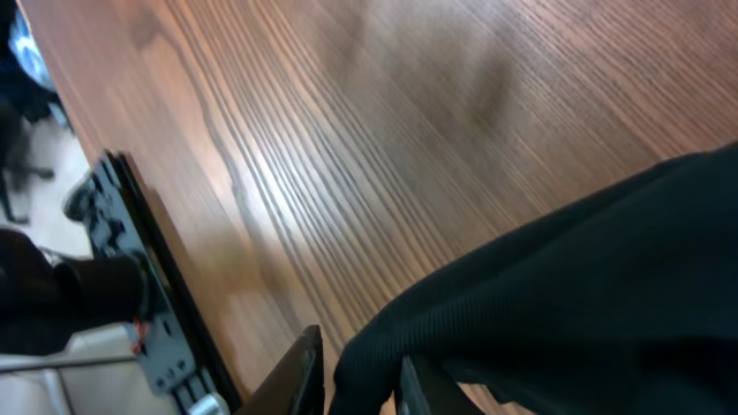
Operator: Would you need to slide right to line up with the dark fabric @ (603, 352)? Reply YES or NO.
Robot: YES
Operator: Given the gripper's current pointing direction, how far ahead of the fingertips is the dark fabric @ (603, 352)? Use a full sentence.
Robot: The gripper's remaining advance to be level with the dark fabric @ (603, 352) is 4.5 centimetres.
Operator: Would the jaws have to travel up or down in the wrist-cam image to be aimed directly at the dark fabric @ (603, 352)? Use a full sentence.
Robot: To face the dark fabric @ (603, 352) head-on, the arm should shift in its camera frame down.
